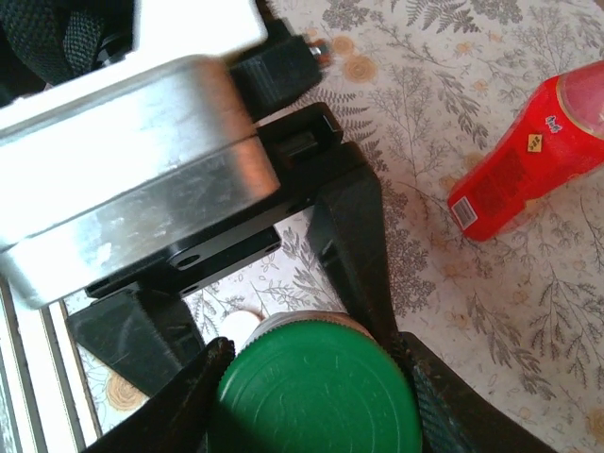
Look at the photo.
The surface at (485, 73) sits 427 millimetres from the camera.
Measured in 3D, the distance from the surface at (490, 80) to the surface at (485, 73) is 12 millimetres.
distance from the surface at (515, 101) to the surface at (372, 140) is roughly 174 millimetres
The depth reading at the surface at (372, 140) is 400 millimetres.
